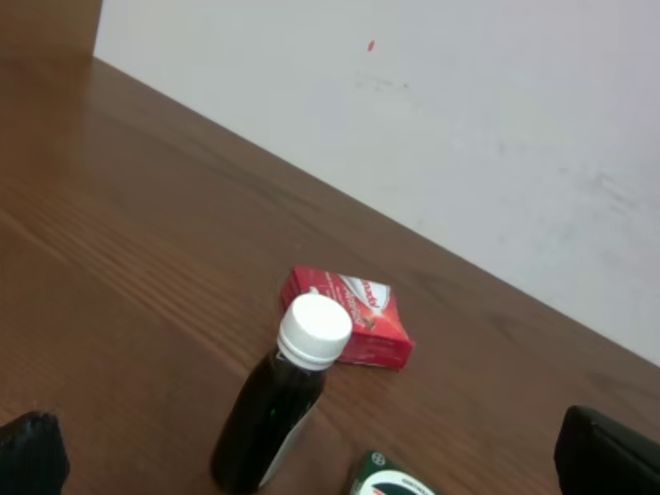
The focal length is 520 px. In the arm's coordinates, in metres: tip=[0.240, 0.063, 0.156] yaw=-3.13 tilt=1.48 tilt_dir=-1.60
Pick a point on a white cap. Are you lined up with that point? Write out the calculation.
White cap: at (314, 334)
Going straight down, the gripper lands: below the picture
Offset right in the picture ≈ 0.031 m
Offset up in the picture ≈ 0.104 m
Picture right, in the arm's axes = (cos(yaw), sin(yaw)) = (cos(-3.13), sin(-3.13)) = (-1.000, -0.012)
Picture up, in the arm's axes = (-sin(yaw), cos(yaw)) = (0.012, -1.000)
Move = offset right × picture right + offset up × picture up = 0.031 × (-1.000, -0.012) + 0.104 × (0.012, -1.000) = (-0.030, -0.104) m
New position = tip + move = (0.240, 0.063) + (-0.030, -0.104) = (0.210, -0.041) m
Distance to move = √((-0.030)² + (-0.104)²) = 0.108 m
Lined up (within 0.02 m)? 0.108 ≥ 0.02, so no
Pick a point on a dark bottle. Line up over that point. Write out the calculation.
Dark bottle: at (282, 390)
Going straight down, the gripper lands: below the picture
Offset right in the picture ≈ 0.029 m
Offset up in the picture ≈ 0.100 m
Picture right, in the arm's axes = (cos(yaw), sin(yaw)) = (cos(-3.13), sin(-3.13)) = (-1.000, -0.012)
Picture up, in the arm's axes = (-sin(yaw), cos(yaw)) = (0.012, -1.000)
Move = offset right × picture right + offset up × picture up = 0.029 × (-1.000, -0.012) + 0.100 × (0.012, -1.000) = (-0.028, -0.100) m
New position = tip + move = (0.240, 0.063) + (-0.028, -0.100) = (0.212, -0.037) m
Distance to move = √((-0.028)² + (-0.100)²) = 0.104 m
Lined up before moving (within 0.02 m)? 0.104 ≥ 0.02, so no
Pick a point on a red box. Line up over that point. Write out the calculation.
Red box: at (382, 345)
Going straight down, the gripper lands: below the picture
Offset right in the picture ≈ 0.123 m
Offset up in the picture ≈ 0.222 m
Picture right, in the arm's axes = (cos(yaw), sin(yaw)) = (cos(-3.13), sin(-3.13)) = (-1.000, -0.012)
Picture up, in the arm's axes = (-sin(yaw), cos(yaw)) = (0.012, -1.000)
Move = offset right × picture right + offset up × picture up = 0.123 × (-1.000, -0.012) + 0.222 × (0.012, -1.000) = (-0.120, -0.223) m
New position = tip + move = (0.240, 0.063) + (-0.120, -0.223) = (0.120, -0.160) m
Distance to move = √((-0.120)² + (-0.223)²) = 0.253 m
Lined up before moving (within 0.02 m)? 0.253 ≥ 0.02, so no
